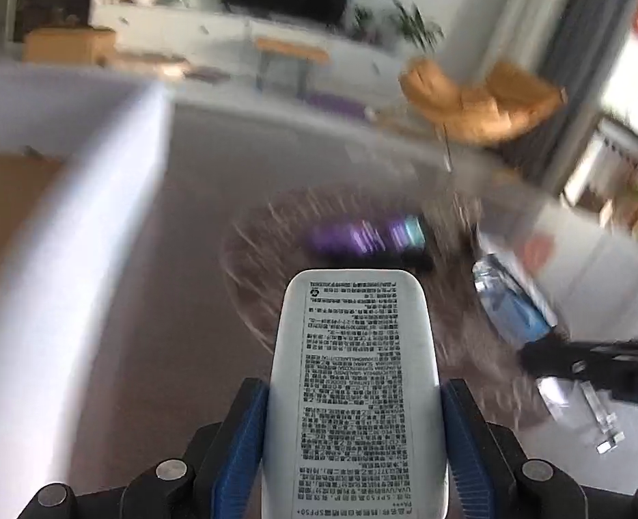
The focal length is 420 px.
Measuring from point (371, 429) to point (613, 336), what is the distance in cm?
50.8

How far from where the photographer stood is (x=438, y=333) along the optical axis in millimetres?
365

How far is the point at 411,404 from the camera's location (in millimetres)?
109

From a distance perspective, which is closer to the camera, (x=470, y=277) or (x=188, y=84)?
(x=470, y=277)

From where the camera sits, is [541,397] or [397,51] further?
[397,51]

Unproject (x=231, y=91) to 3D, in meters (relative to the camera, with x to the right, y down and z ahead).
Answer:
(-0.538, -1.015, 2.386)

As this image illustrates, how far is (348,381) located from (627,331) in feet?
1.823

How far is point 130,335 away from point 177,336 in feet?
0.115

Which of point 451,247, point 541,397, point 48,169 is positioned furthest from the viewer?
point 451,247

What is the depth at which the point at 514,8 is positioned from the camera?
2.506 metres

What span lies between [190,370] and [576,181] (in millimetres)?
2827

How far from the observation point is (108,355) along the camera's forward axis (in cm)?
25.7

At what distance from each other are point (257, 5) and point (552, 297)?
116.87 inches

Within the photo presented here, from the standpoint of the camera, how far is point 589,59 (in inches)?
84.16

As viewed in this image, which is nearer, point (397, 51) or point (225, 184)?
point (225, 184)

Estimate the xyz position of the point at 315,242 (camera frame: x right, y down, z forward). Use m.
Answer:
(-0.004, -0.017, 0.425)

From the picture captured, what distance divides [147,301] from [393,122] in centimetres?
239.2

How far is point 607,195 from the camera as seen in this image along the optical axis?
216.7 centimetres

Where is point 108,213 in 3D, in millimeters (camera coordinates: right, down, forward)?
(-157, -36, 286)

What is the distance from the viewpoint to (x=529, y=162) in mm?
2672

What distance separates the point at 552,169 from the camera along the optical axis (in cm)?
255.7

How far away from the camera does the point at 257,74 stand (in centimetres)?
275.9

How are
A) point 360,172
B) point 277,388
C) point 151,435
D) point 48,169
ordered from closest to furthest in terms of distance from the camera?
point 277,388 < point 151,435 < point 48,169 < point 360,172
